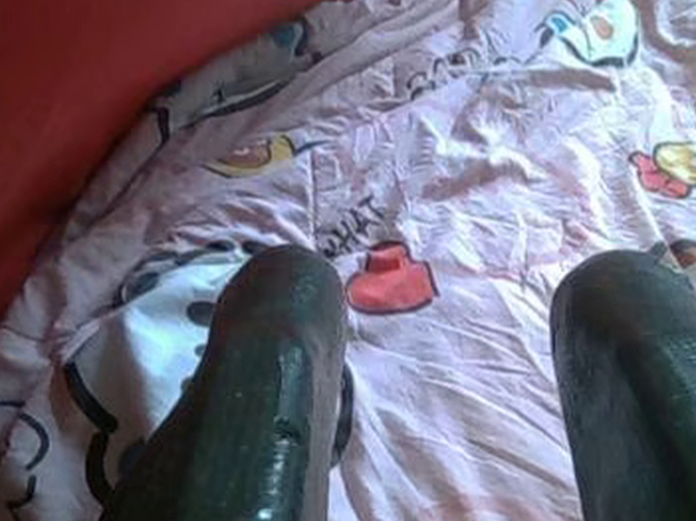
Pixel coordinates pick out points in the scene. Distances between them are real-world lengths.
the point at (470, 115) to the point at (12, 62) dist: 38.9 cm
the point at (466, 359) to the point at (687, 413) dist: 42.0 cm
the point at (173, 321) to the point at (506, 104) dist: 33.4 cm
